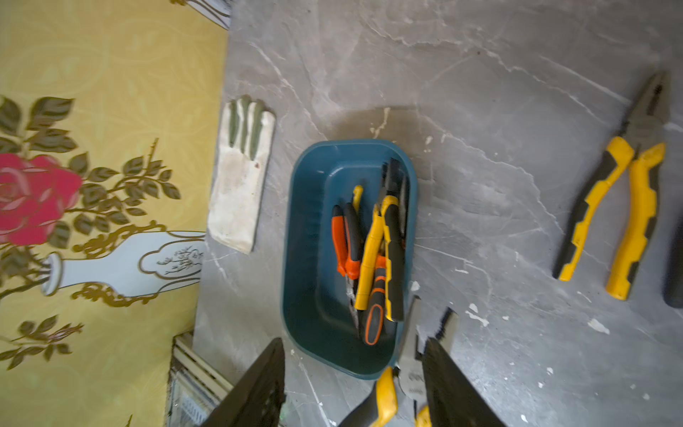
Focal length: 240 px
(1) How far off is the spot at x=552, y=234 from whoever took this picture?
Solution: 238 mm.
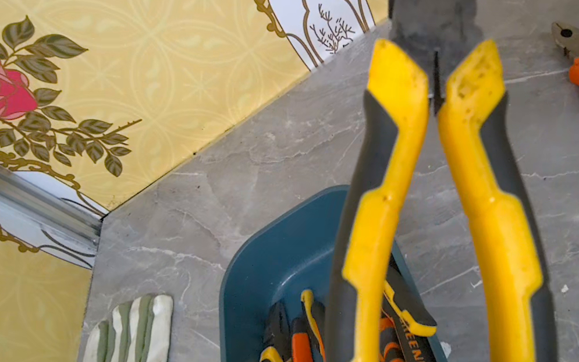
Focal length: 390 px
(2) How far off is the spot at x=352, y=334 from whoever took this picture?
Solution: 75 mm.
